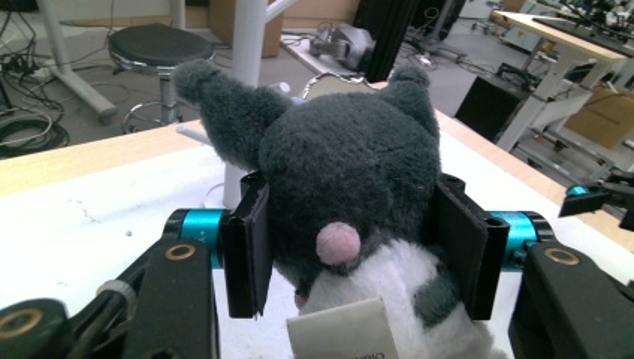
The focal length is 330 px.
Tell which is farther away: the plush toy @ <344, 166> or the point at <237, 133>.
It would be the point at <237, 133>.
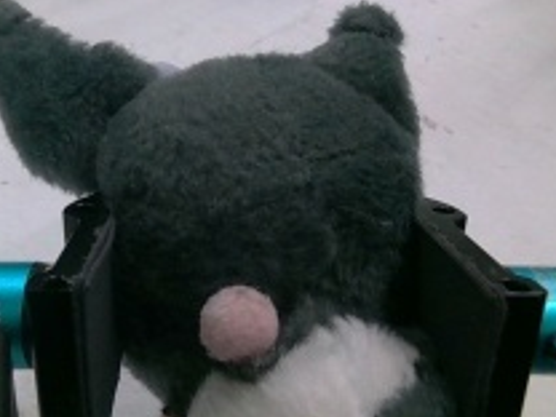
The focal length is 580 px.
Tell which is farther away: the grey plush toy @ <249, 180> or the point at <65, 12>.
It would be the point at <65, 12>.
